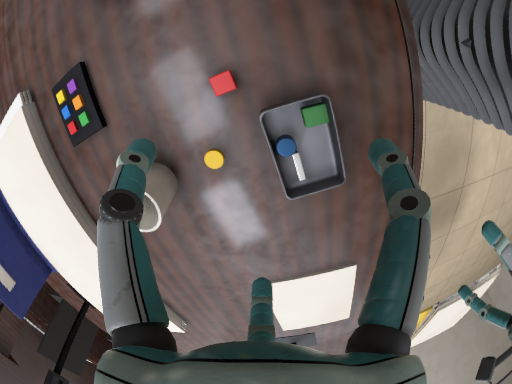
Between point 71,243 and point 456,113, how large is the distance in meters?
1.98

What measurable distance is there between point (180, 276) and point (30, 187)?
1.408 feet

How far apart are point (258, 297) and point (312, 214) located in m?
0.22

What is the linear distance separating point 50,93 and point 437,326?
1.75 metres

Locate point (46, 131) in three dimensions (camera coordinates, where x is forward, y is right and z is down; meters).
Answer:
(0.262, -0.419, -0.121)

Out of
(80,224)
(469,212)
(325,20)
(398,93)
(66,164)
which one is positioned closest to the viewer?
(325,20)

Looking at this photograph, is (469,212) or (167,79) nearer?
(167,79)

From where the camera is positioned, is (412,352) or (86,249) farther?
(412,352)

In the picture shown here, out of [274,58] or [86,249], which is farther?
[86,249]

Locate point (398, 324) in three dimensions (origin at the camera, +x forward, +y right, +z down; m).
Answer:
(0.037, 0.036, 0.033)

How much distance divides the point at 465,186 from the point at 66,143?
7.613ft

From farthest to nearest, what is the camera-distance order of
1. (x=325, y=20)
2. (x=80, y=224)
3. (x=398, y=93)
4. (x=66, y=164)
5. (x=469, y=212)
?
(x=469, y=212), (x=80, y=224), (x=66, y=164), (x=398, y=93), (x=325, y=20)

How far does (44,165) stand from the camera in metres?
0.26

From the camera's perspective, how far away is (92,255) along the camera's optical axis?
0.38 meters

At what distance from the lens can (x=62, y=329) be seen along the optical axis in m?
0.89

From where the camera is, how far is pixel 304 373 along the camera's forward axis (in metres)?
0.02

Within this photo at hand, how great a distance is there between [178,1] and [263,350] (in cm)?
32.6

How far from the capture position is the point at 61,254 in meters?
0.40

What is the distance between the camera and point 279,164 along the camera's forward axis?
29.6 cm

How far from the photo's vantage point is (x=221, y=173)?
12.22 inches

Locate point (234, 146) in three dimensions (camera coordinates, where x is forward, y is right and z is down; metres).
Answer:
(0.288, -0.030, -0.063)

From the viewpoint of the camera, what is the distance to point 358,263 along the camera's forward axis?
418mm

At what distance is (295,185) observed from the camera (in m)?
0.31
